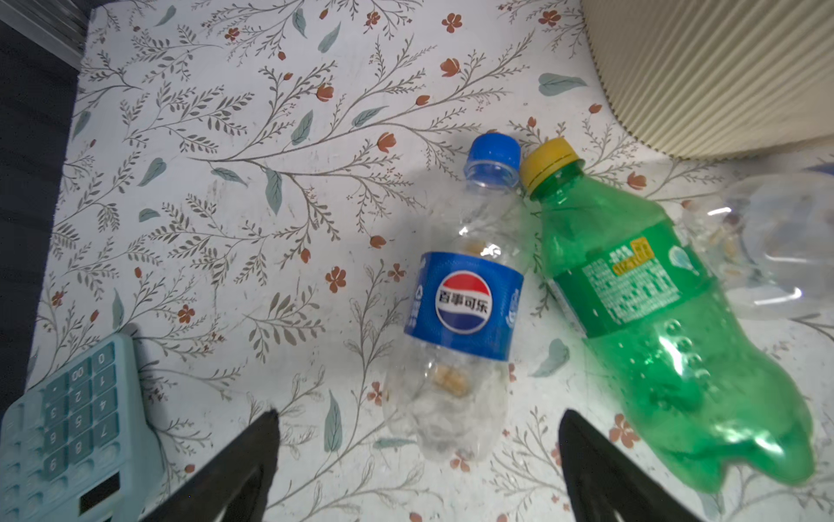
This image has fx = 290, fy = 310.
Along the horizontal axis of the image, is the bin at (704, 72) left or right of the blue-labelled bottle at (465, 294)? right
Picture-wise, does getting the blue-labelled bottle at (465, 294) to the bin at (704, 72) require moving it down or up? up
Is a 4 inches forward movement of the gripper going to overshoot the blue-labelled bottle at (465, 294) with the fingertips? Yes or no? Yes.
